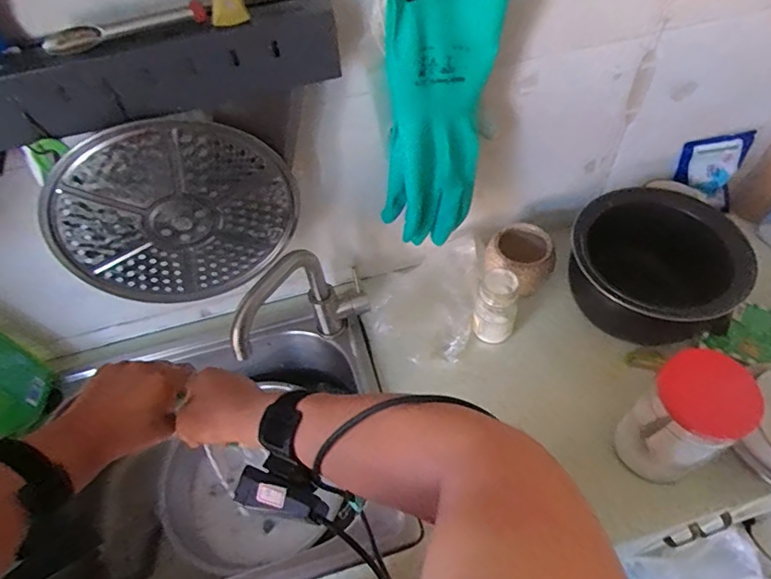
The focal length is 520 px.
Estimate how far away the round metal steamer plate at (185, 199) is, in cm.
59.6
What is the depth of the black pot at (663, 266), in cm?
75.1
